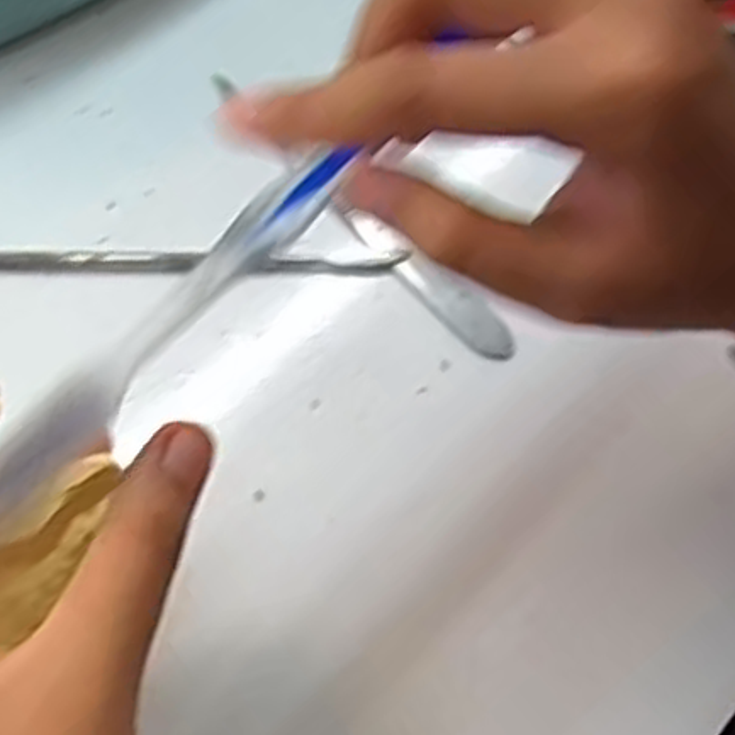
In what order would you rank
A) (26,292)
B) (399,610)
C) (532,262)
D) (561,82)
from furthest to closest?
1. (26,292)
2. (399,610)
3. (532,262)
4. (561,82)

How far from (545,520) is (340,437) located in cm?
6.2

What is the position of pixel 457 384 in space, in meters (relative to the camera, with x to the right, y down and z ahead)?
(0.026, 0.005, 0.325)

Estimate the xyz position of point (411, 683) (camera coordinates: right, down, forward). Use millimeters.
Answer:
(11, 82, 289)

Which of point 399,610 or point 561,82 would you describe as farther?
point 399,610

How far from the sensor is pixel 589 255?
22.2 cm

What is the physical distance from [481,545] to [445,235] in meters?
0.117

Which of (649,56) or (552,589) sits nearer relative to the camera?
(649,56)

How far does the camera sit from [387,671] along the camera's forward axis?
289 mm

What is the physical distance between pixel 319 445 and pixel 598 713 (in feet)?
0.332

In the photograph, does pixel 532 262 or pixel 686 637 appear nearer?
pixel 532 262

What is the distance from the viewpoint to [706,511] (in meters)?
0.312

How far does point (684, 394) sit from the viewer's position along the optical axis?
1.034 ft

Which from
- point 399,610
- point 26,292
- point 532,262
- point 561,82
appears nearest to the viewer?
point 561,82

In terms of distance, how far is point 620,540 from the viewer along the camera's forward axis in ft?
1.022

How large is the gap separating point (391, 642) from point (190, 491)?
0.099 meters

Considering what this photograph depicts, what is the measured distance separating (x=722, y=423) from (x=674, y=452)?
0.015 metres

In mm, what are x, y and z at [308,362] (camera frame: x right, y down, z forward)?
(-18, -2, 322)

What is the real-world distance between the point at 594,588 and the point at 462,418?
59mm

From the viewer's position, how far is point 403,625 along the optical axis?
29.7cm

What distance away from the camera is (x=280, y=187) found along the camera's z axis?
0.221 meters

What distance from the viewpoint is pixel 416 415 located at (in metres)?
0.322

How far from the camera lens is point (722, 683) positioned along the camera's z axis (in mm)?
293
